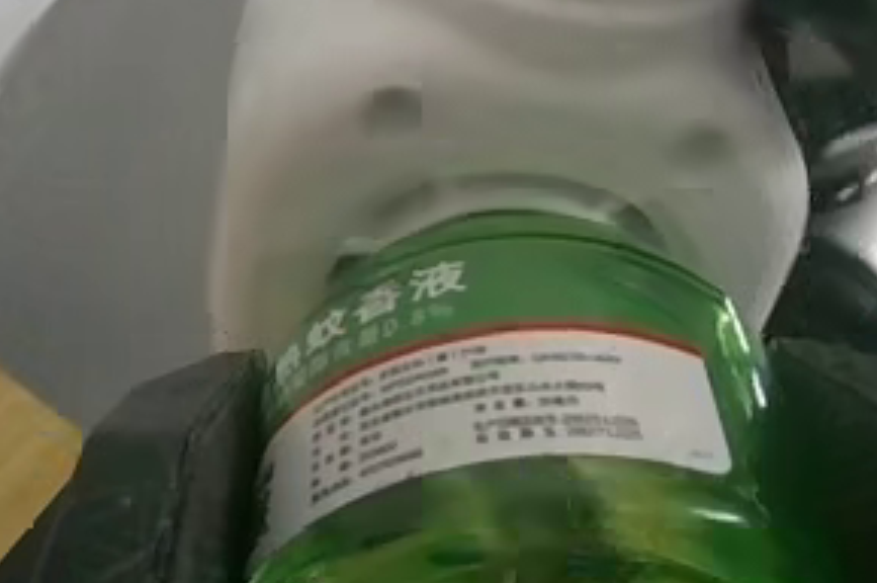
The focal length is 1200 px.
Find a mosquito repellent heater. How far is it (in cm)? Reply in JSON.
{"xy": [496, 13], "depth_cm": 9.5}
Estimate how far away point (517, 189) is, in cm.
10.1
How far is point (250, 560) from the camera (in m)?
0.081
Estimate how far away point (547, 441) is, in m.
0.074
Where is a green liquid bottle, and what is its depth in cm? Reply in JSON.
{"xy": [514, 526], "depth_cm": 7.3}
